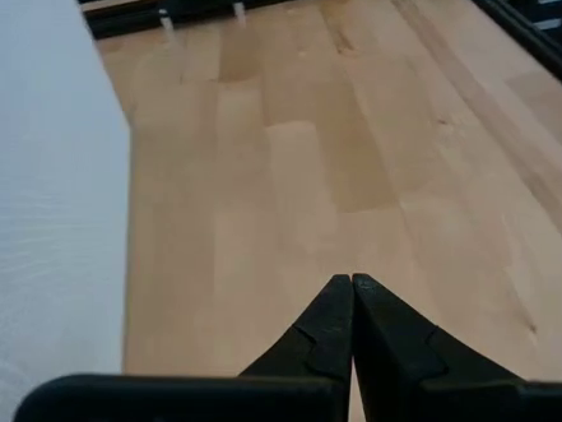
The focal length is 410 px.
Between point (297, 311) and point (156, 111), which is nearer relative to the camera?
point (297, 311)

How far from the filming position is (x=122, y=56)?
575 millimetres

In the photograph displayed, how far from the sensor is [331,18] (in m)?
0.555

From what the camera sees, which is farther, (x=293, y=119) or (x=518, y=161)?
(x=293, y=119)

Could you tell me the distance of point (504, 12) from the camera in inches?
19.11

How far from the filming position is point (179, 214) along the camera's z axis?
342mm

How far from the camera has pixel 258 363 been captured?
0.060 m

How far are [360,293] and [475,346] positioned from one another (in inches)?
6.90

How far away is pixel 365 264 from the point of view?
27.7cm

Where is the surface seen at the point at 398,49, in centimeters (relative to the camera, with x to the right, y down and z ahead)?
(13.5, -18.5, 47.0)

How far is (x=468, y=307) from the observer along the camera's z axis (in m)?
0.243

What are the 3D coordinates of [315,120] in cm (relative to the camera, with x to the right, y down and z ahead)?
(3.4, -8.7, 40.0)

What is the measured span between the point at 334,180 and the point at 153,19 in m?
0.458

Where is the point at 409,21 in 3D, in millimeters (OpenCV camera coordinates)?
(162, -238, 514)

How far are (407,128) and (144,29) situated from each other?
45.5 centimetres

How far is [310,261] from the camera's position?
0.286 meters

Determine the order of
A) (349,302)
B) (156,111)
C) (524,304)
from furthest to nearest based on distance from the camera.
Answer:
(156,111) > (524,304) > (349,302)

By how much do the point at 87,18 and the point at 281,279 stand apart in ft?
1.914

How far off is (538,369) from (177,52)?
52.8 centimetres

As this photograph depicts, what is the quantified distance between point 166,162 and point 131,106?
0.409 ft

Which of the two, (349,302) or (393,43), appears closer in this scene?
(349,302)

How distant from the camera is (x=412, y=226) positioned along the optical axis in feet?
0.960

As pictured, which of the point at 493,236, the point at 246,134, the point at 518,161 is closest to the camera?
the point at 493,236
